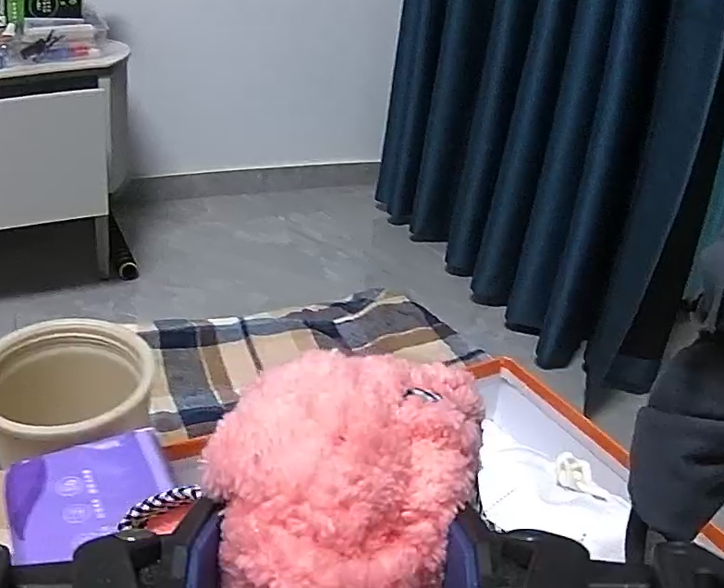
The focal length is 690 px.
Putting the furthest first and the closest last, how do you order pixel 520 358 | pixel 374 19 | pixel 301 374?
1. pixel 374 19
2. pixel 520 358
3. pixel 301 374

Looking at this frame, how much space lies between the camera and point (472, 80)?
4.816 feet

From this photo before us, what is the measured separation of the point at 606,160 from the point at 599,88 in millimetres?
140

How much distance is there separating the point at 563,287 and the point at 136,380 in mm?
984

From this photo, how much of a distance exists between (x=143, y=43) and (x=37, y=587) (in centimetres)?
163.0

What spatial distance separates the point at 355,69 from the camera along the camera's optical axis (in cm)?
178.1

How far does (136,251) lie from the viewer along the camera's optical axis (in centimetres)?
147.6

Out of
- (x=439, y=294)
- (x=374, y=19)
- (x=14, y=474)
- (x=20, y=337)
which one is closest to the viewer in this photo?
(x=14, y=474)

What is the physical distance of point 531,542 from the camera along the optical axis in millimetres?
100

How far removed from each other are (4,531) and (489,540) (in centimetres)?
31.1

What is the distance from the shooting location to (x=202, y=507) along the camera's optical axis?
0.117m

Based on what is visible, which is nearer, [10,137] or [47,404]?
[47,404]

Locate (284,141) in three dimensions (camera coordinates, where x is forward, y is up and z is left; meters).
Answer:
(1.811, 0.413, 0.207)

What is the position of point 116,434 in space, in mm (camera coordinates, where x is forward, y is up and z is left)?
(261, -57, 100)

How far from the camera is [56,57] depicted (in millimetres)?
1144

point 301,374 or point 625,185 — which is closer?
point 301,374

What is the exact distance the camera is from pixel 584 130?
3.702 feet

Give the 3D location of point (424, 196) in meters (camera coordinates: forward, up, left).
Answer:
(1.609, 0.232, -0.150)

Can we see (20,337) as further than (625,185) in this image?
No

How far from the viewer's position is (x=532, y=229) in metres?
1.252

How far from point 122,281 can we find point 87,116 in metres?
0.396

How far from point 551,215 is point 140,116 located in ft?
3.339

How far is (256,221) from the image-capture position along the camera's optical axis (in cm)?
168.1
